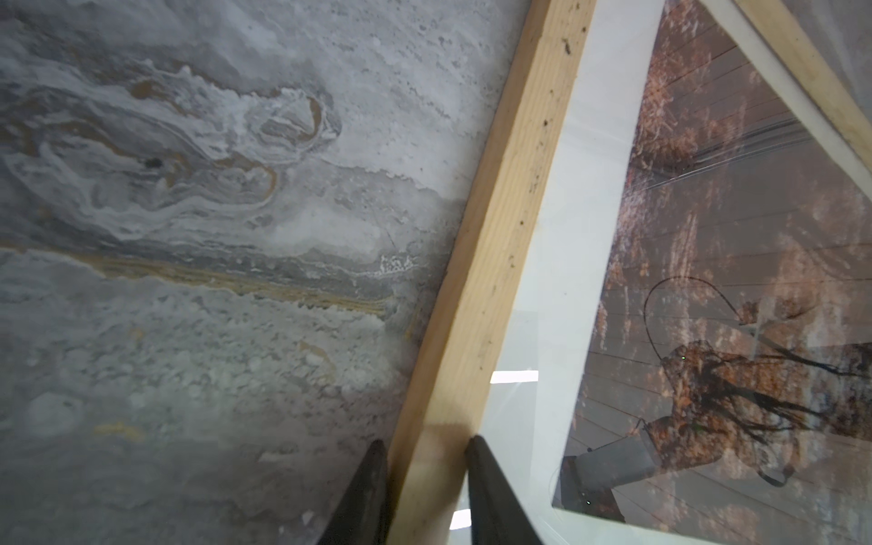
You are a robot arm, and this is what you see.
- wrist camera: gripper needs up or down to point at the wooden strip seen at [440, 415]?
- up
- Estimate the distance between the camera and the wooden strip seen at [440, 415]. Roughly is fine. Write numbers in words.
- four inches
